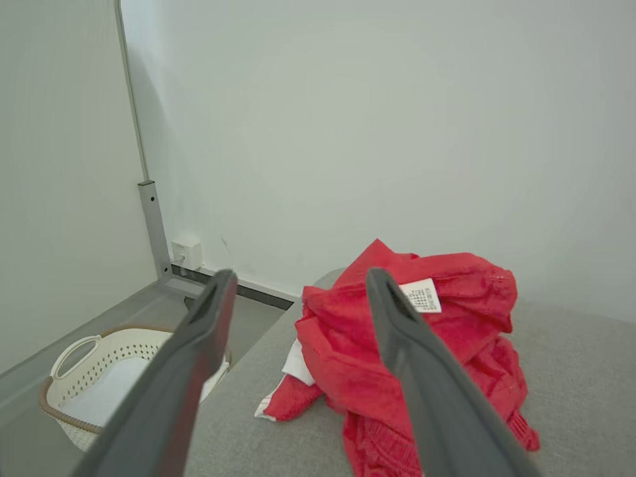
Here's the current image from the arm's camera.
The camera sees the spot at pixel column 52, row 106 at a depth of 57.2 cm.
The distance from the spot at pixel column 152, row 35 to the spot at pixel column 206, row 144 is 27.9 cm.
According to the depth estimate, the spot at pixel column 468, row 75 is 56.6 cm from the camera.
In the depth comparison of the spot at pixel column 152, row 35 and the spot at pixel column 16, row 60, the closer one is the spot at pixel column 16, row 60.
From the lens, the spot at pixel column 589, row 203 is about 57.9 cm away.
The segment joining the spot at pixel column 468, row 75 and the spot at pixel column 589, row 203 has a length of 30.0 cm.
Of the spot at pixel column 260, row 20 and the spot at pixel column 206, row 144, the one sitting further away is the spot at pixel column 206, row 144.
